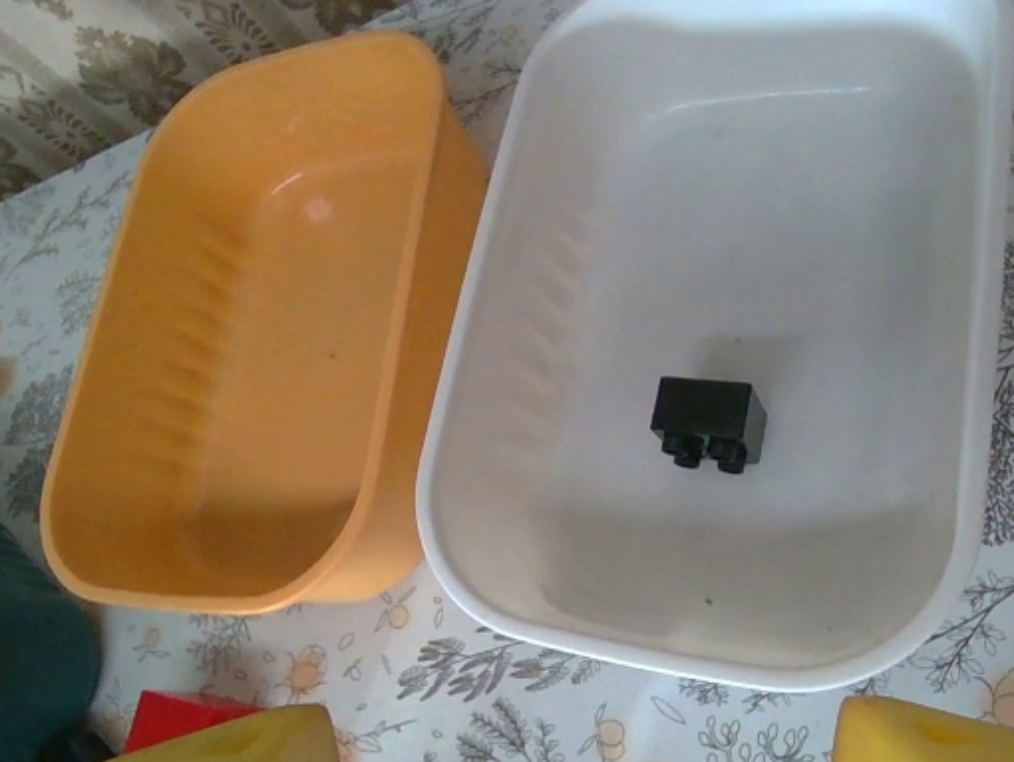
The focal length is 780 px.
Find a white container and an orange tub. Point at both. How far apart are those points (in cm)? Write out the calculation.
White container: pixel (750, 178), depth ≈ 31.1 cm
Orange tub: pixel (233, 470), depth ≈ 36.2 cm
Offset across the image ≈ 25.9 cm
Depth offset = 36.2 - 31.1 = 5.1 cm
Distance = sqrt(offset across the image^2 + depth offset^2) = sqrt(25.9^2 + 5.1^2) = 26.4 cm
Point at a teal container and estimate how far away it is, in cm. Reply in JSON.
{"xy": [16, 645], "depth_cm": 32.2}
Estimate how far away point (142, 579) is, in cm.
31.3
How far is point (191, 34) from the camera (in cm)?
44.5
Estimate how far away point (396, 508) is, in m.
0.275
